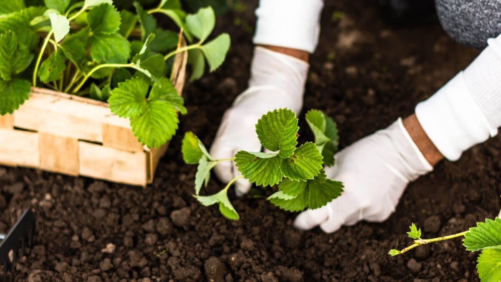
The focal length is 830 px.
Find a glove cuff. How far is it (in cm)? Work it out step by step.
Position in the image: (405, 153)
Edges: (389, 126), (417, 177)
Size in pixels = √((417 − 389)² + (177 − 126)²) = 58 px
True size ≈ 7.9 cm
Depth = focal length × true size ÷ size in pixels = 830 × 7.9 ÷ 58 = 113.1 cm
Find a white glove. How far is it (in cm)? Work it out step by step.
Position in the image: (254, 104)
Edges: (217, 175), (289, 55)
Size in pixels = √((289 − 217)² + (175 − 55)²) = 140 px
True size ≈ 19.8 cm
Depth = focal length × true size ÷ size in pixels = 830 × 19.8 ÷ 140 = 117.4 cm
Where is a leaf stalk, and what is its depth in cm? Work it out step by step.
Position in the image: (430, 241)
Edges: (395, 254), (469, 231)
Size in pixels = √((469 − 395)² + (254 − 231)²) = 77 px
True size ≈ 8.5 cm
Depth = focal length × true size ÷ size in pixels = 830 × 8.5 ÷ 77 = 91.6 cm
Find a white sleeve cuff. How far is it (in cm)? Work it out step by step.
Position in the image: (453, 119)
Edges: (440, 89), (467, 148)
Size in pixels = √((467 − 440)² + (148 − 89)²) = 65 px
True size ≈ 8.3 cm
Depth = focal length × true size ÷ size in pixels = 830 × 8.3 ÷ 65 = 106.0 cm
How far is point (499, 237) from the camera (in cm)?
88.6
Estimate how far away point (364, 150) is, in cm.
112.3
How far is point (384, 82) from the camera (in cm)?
133.5
